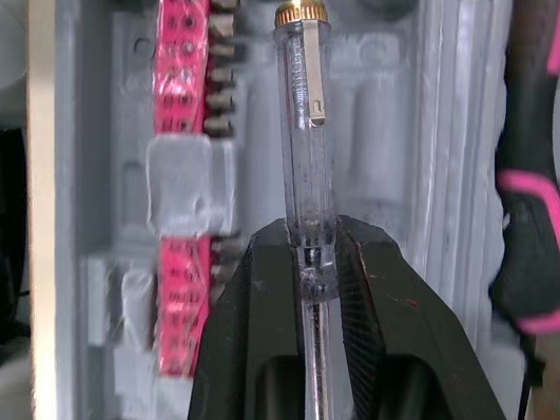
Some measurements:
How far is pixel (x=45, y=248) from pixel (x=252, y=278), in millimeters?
~116 mm

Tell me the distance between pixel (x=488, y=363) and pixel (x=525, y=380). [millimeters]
~10 mm

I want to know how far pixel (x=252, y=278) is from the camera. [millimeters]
~72 mm

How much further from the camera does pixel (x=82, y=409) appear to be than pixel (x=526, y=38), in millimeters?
~41 mm

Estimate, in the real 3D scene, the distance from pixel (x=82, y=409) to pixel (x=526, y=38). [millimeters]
~182 mm

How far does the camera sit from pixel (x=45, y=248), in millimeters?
~153 mm

